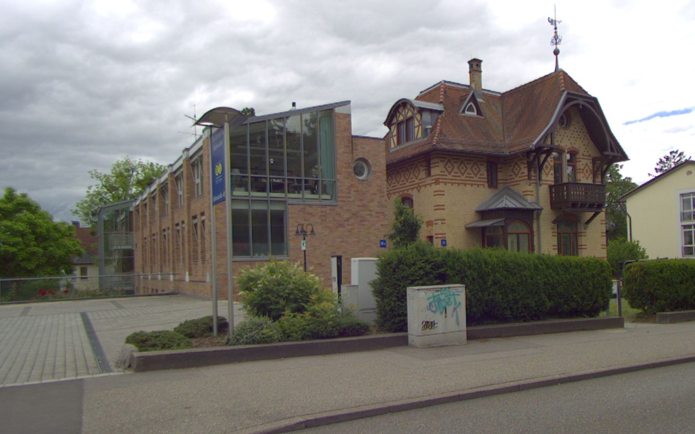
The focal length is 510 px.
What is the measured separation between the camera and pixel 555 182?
24478mm

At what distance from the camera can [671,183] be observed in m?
46.3

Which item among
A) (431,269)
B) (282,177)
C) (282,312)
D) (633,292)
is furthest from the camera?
(282,177)

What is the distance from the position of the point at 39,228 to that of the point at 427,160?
3115 cm

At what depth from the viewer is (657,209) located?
156ft

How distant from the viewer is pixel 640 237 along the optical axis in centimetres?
4899

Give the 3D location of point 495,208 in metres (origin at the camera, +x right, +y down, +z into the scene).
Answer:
(6.80, -0.36, 23.42)

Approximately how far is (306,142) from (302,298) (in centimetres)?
1543

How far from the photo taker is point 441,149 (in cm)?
2363

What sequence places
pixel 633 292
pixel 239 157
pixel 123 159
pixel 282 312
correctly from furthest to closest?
pixel 123 159 > pixel 239 157 > pixel 633 292 > pixel 282 312

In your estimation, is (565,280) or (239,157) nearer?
(565,280)

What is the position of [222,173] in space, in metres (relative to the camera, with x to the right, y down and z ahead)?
(-2.01, -0.66, 8.40)

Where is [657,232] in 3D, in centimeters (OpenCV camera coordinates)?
(2914, 138, 4748)

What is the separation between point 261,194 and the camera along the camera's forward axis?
19590 millimetres

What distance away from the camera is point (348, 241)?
2095 centimetres

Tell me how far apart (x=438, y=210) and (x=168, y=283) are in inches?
524

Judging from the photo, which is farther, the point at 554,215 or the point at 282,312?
the point at 554,215

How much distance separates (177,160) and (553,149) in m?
18.1

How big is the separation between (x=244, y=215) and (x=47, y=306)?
8632 millimetres

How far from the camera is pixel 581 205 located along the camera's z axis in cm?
2478

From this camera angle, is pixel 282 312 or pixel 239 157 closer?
pixel 282 312

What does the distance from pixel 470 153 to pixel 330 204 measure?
7.98 meters

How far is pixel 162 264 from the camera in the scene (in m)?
27.4
